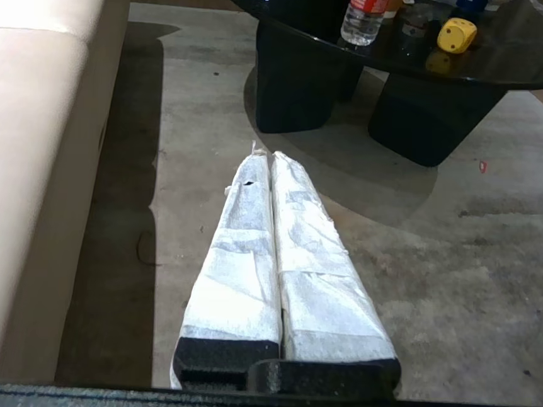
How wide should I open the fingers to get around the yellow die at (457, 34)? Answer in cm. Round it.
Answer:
Roughly 6 centimetres.
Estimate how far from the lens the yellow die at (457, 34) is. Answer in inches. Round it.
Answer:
Roughly 29 inches.
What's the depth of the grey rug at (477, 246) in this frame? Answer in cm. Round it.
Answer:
Roughly 102 centimetres.
